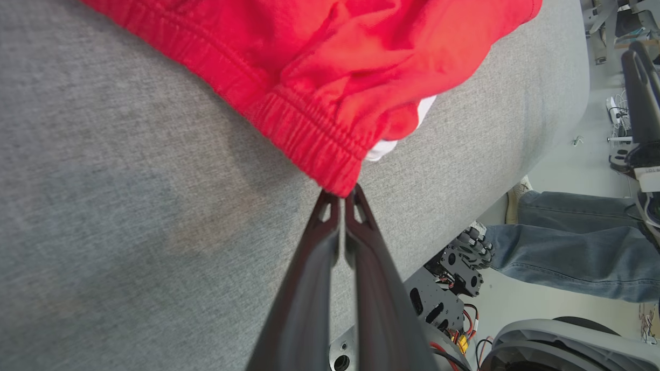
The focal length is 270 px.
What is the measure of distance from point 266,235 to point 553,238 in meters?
0.699

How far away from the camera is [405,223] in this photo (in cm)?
18.4

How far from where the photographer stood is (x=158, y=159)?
9.9 cm

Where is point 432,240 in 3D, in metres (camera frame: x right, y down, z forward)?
(0.083, 0.045, 0.213)

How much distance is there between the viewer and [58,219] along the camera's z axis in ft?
0.278

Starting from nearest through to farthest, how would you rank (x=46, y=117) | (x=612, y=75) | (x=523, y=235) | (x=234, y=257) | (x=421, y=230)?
(x=46, y=117)
(x=234, y=257)
(x=421, y=230)
(x=523, y=235)
(x=612, y=75)

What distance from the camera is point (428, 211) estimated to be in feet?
0.646

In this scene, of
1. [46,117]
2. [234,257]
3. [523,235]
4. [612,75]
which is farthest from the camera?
[612,75]

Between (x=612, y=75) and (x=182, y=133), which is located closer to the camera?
(x=182, y=133)

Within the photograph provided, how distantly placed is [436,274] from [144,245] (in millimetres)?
473

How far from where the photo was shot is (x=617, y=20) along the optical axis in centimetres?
131.3

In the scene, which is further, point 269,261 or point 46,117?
point 269,261

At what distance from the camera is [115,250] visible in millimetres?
95

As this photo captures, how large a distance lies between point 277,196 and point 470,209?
194 millimetres

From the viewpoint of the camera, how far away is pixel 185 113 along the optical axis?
10.2 cm

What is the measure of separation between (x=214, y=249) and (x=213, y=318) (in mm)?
33

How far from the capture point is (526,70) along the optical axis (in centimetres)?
25.9

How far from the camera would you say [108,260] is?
0.094m

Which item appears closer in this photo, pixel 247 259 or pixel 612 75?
pixel 247 259

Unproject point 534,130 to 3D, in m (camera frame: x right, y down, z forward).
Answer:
(0.237, -0.064, 0.292)

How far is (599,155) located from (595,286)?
1.571m

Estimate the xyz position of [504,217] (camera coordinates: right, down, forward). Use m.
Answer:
(0.562, 0.105, 0.836)
